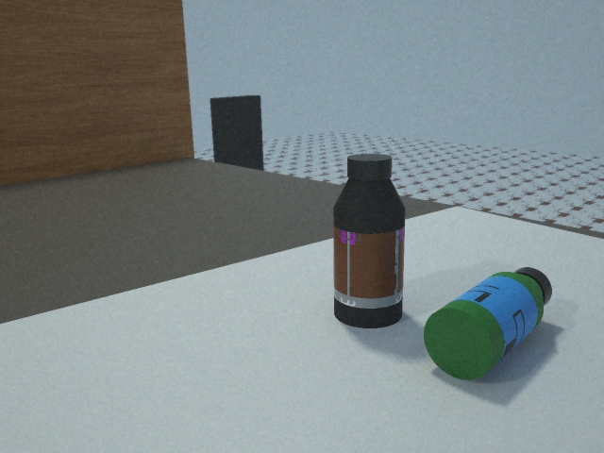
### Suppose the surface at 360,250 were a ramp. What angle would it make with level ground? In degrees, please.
90 deg

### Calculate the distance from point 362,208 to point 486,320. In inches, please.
4.1 in

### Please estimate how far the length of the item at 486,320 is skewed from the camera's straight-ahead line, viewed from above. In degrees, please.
43 deg

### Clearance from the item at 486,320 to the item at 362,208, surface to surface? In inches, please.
1.7 in

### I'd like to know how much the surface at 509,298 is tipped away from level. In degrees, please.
34 deg

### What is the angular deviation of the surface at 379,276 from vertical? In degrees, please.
0 deg

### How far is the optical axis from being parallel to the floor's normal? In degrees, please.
74 deg

